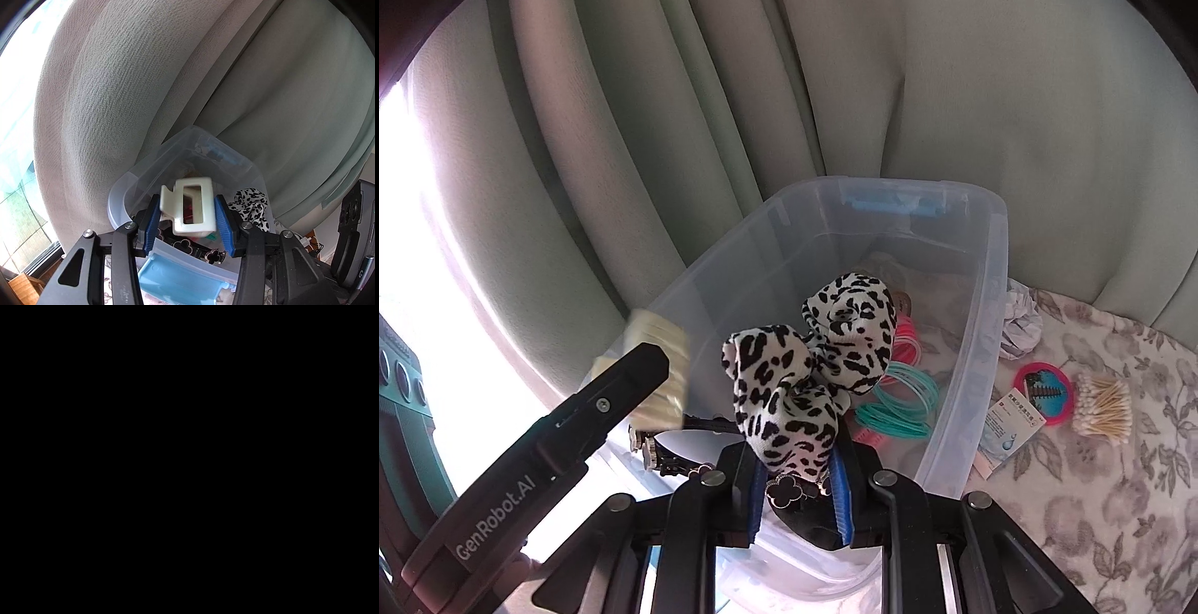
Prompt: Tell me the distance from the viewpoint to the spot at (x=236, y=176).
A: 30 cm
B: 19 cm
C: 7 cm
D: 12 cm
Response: A

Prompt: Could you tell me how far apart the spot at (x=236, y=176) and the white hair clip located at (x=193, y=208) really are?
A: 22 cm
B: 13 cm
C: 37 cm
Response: A

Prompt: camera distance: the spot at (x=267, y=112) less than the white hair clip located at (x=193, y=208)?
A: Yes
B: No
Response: B

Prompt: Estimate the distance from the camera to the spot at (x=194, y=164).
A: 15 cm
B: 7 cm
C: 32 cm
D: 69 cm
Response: C

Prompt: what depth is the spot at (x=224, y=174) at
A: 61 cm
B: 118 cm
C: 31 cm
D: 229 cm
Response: C

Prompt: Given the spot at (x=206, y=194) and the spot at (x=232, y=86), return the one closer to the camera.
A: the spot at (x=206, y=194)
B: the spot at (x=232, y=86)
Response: A

